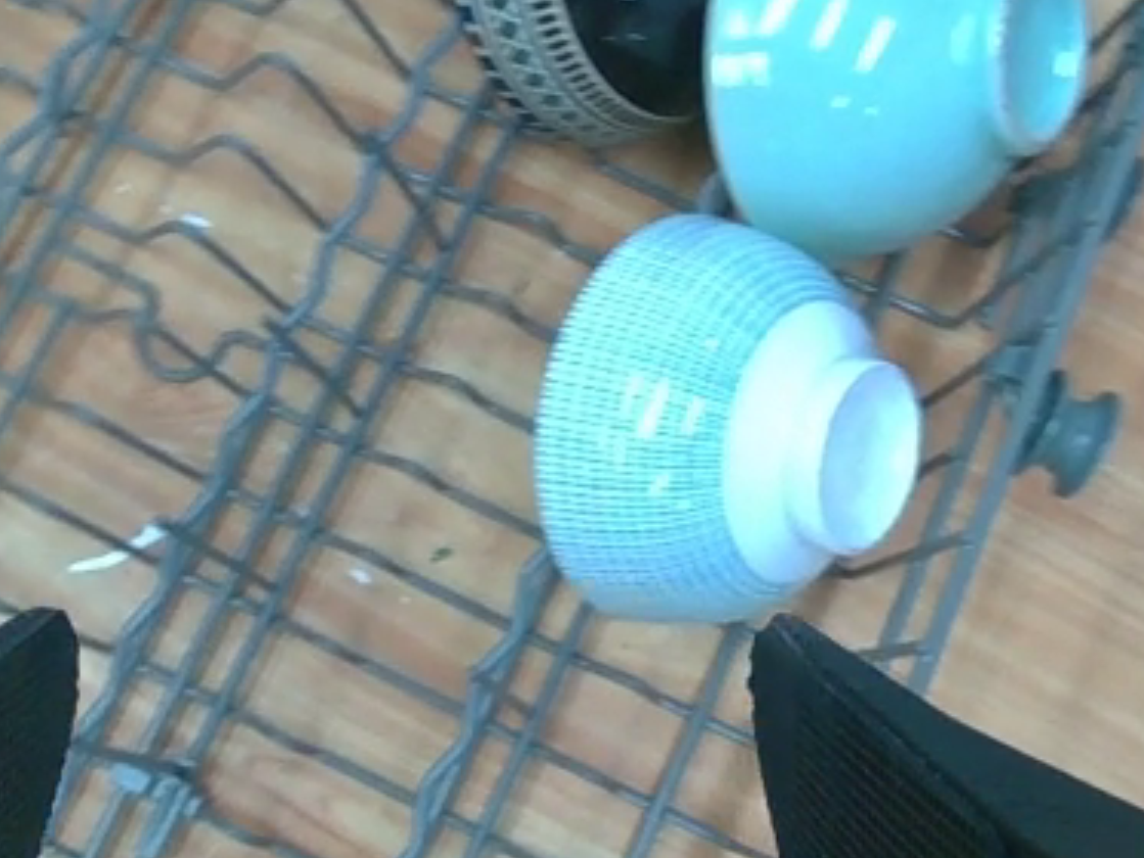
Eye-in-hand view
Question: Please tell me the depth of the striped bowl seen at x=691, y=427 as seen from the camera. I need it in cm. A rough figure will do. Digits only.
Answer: 31

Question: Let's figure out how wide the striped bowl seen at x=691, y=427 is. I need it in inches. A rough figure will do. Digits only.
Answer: 4

